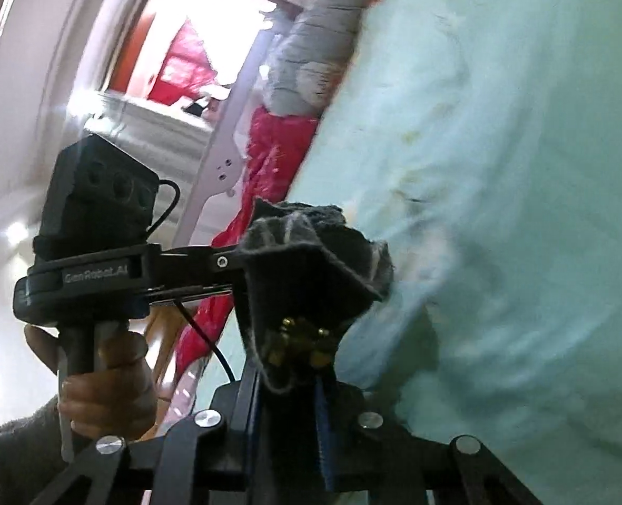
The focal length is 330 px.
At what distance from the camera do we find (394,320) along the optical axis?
0.177 meters

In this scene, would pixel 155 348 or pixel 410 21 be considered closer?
pixel 410 21

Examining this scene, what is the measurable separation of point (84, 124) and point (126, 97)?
1.508 feet

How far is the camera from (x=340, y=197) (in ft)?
1.369

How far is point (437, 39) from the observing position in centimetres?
24.9

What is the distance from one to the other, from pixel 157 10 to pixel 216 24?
25.20 inches

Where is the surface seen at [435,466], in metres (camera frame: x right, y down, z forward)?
(0.030, 0.049, 0.059)

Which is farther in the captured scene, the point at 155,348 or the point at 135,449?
the point at 155,348

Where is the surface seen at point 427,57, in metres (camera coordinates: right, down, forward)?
(0.118, -0.194, 0.265)

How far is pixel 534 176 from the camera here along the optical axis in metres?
0.108

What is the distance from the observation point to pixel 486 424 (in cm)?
9.3

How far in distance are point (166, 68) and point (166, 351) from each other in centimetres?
260.0

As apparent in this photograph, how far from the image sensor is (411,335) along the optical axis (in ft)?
0.518

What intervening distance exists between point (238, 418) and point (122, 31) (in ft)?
10.476

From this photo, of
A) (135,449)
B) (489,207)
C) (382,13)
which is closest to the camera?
(135,449)

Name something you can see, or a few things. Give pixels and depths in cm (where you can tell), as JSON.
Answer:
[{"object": "red cloth", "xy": [268, 164], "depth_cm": 107.7}, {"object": "black pants", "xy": [305, 264]}]

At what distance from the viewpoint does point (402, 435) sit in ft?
0.224

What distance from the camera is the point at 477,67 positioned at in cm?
16.9
